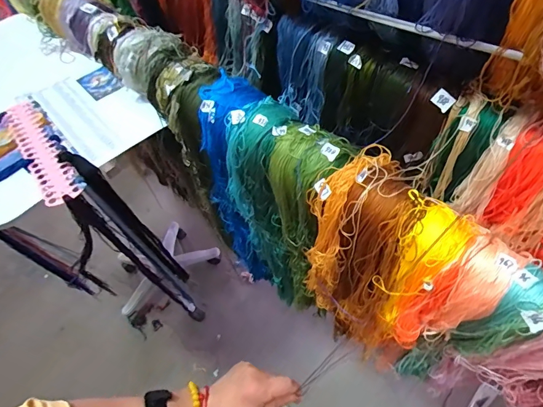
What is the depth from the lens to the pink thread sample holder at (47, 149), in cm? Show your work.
Opposite edges: (15, 104), (63, 203)
True size parallel to the image plane ≈ 18.5 cm
Size in pixels = sqrt((63 - 15)^2 + (203 - 104)^2) = 110 px
Focal length ≈ 370 px
Distance from the camera = focal length * true size / size in pixels = 370 * 18.5 / 110 = 62.2 cm
